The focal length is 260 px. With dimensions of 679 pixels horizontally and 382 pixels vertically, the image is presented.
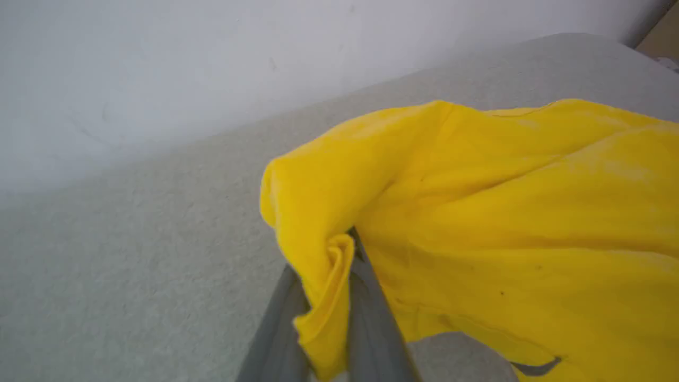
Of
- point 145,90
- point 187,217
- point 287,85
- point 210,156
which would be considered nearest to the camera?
point 187,217

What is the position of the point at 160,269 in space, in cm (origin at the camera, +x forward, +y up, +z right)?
(19.0, -6.2, -13.0)

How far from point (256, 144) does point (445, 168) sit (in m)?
0.197

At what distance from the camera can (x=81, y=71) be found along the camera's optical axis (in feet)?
0.934

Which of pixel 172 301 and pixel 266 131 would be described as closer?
pixel 172 301

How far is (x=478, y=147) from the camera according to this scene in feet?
0.590

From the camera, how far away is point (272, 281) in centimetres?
18.0

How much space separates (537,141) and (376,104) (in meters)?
0.173

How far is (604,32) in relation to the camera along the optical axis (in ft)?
2.094

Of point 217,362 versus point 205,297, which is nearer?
point 217,362

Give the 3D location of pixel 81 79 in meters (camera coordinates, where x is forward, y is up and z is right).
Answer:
(0.291, 0.123, -0.299)

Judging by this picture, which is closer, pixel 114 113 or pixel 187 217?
pixel 187 217

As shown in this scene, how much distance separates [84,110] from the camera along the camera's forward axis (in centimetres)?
31.6

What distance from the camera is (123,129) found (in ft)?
1.169

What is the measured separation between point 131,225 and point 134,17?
225 millimetres

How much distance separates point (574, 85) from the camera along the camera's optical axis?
34.3 cm

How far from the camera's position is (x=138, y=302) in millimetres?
176

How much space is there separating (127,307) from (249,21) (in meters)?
0.324

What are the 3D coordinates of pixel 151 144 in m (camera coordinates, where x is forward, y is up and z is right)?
(0.392, 0.062, -0.282)

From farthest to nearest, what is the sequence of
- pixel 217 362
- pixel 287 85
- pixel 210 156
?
pixel 287 85 → pixel 210 156 → pixel 217 362

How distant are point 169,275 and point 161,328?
3.6 centimetres

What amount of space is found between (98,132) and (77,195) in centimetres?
13.9

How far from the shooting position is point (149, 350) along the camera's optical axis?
0.514ft
